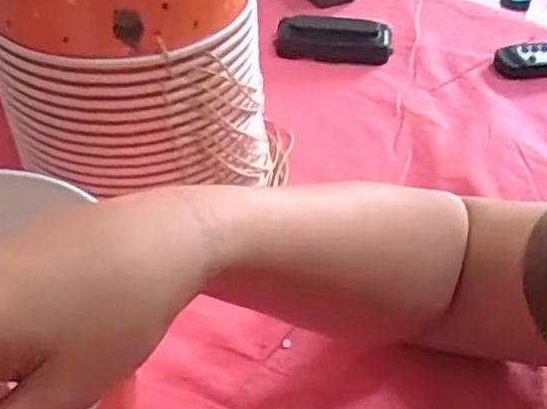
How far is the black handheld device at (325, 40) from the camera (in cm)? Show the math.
Endpoints: (275, 34), (391, 45)
Physical span ≈ 11.0 cm
Apparent span = sqrt((391 - 275)^2 + (45 - 34)^2) = 117 px
Focal length ≈ 680 px
Distance from the camera = focal length * physical span / apparent span = 680 * 11.0 / 117 = 63.9 cm
